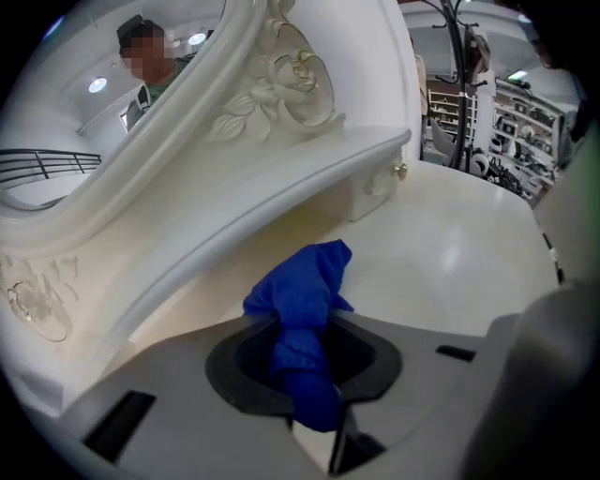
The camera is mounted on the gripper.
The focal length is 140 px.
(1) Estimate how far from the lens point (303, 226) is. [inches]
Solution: Approximately 7.6 inches.
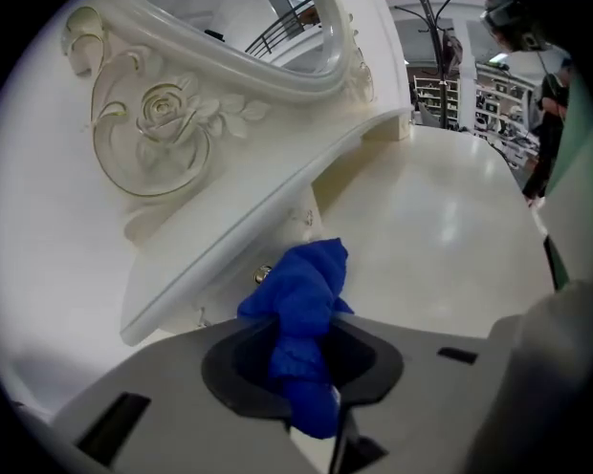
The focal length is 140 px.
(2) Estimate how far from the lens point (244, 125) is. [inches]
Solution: Approximately 6.3 inches.
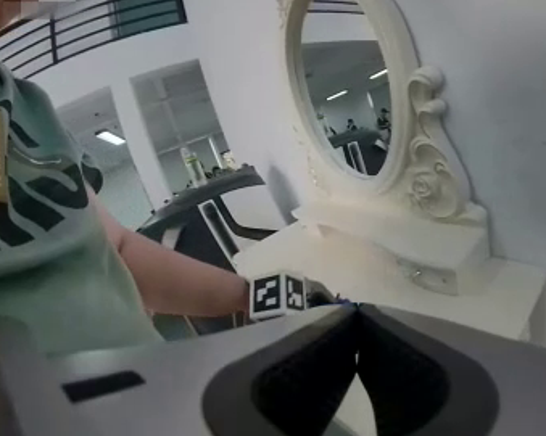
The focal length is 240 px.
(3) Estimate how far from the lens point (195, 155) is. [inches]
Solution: Approximately 53.1 inches.
